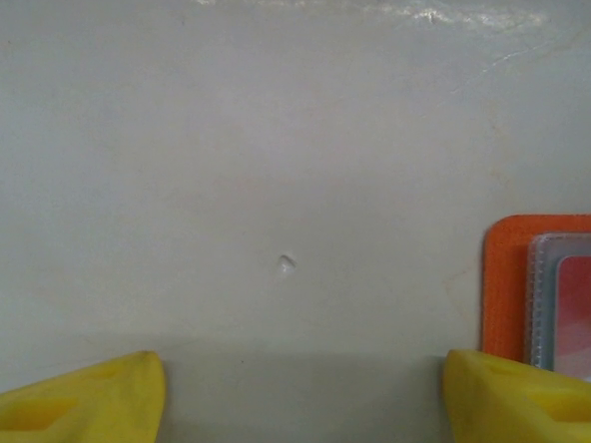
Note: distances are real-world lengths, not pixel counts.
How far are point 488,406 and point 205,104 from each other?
90 mm

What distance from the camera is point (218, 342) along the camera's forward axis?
0.10m

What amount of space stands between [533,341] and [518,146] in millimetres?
47

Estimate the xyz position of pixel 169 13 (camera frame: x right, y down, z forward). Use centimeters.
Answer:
(-3.2, -5.2, 9.8)

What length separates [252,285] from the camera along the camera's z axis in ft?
0.32

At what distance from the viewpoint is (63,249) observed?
99 mm

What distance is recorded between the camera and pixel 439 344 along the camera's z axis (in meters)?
0.10

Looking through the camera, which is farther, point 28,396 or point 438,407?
point 438,407

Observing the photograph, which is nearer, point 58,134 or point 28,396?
point 28,396

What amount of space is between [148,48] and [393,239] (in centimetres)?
7.7

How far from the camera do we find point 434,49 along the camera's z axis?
95 millimetres

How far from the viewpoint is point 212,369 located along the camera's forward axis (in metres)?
0.10

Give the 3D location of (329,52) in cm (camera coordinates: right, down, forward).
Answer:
(0.8, -4.1, 9.6)

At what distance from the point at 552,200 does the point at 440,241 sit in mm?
29

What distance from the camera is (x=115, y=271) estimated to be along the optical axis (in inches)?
3.88

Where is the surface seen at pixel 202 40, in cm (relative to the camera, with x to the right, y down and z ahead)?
(-2.3, -4.5, 9.7)

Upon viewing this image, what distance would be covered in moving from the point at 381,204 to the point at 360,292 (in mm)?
22

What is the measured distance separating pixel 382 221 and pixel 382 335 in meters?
0.03

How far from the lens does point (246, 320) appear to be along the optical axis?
97mm

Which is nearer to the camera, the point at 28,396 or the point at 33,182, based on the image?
the point at 28,396

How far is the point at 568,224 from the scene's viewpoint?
92 millimetres
